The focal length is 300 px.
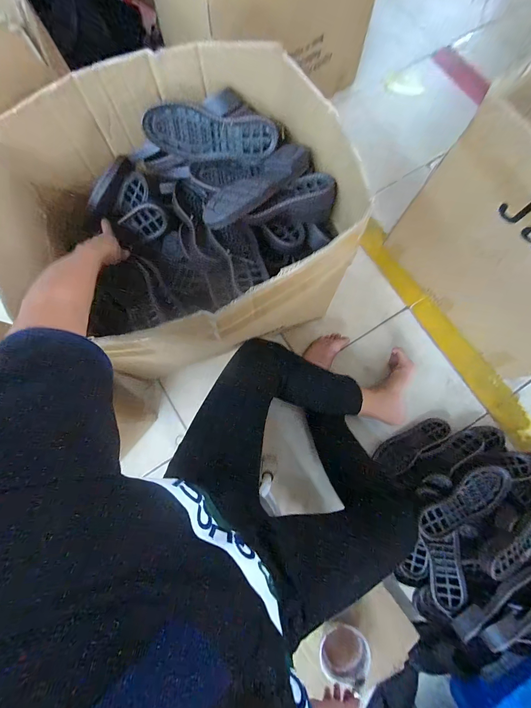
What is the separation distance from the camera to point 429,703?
742 mm

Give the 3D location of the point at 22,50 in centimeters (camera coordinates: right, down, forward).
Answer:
(-53.6, -67.0, 65.4)

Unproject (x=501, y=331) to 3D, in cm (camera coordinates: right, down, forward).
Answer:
(66.2, -6.3, 83.2)

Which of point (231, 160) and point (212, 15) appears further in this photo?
point (212, 15)

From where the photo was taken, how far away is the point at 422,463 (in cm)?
78.9

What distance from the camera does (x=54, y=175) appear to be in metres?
0.593

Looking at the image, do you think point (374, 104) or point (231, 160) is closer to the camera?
point (231, 160)

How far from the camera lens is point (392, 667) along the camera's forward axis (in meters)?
0.720

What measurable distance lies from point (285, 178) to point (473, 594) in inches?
37.56

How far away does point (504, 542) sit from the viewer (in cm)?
65.0

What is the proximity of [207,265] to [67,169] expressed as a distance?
13.43 inches

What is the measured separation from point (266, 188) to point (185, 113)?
8.60 inches

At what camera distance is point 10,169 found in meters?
0.529

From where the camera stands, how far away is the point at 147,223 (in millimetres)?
669

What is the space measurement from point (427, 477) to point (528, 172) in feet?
2.257

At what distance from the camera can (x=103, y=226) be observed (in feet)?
2.095

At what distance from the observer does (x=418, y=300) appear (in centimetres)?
99.2

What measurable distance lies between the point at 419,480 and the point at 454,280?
571mm

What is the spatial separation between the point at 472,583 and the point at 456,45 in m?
1.939

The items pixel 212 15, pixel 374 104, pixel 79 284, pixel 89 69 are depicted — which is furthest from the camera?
pixel 374 104

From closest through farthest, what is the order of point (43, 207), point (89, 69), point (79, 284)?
point (79, 284), point (89, 69), point (43, 207)

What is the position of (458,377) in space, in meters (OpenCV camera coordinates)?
(0.587, 0.072, 0.902)

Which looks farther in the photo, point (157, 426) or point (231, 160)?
point (157, 426)
